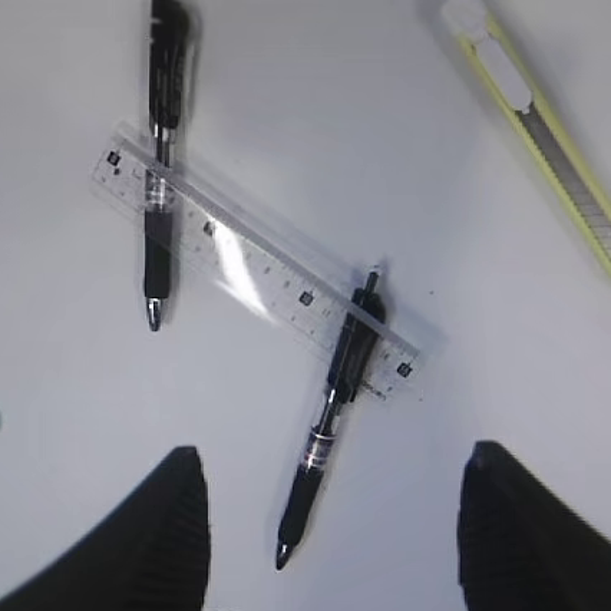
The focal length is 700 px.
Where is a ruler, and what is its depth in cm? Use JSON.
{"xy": [225, 244], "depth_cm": 29.4}
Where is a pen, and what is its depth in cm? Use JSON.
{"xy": [356, 337], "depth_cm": 28.9}
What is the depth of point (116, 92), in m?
0.302
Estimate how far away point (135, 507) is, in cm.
9.4
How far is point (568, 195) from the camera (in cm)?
26.4
